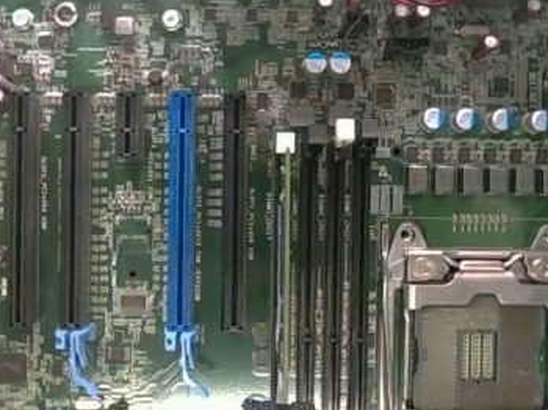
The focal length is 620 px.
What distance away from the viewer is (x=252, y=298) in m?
0.246

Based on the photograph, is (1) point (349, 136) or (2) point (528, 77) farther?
(2) point (528, 77)

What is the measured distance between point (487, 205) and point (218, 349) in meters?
0.122

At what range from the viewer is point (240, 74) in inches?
9.61

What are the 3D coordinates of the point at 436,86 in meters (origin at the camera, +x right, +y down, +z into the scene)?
(0.065, -0.047, 0.247)

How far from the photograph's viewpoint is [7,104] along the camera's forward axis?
0.236 metres

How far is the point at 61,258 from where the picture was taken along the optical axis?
23.9 cm

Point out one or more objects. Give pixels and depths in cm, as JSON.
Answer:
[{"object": "empty processor socket", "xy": [481, 348], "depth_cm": 24.8}]

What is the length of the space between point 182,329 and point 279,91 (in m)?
0.100

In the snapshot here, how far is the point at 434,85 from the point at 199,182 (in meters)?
0.101

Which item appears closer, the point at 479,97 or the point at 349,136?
the point at 349,136

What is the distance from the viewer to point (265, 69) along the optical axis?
244 millimetres

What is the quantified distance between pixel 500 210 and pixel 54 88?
0.606ft

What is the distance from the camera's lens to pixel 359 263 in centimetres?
24.6

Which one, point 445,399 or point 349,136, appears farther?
point 445,399

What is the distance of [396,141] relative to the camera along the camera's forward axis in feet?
0.811

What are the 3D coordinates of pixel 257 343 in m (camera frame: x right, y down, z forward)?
(-0.007, 0.055, 0.247)

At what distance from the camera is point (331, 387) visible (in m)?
0.246
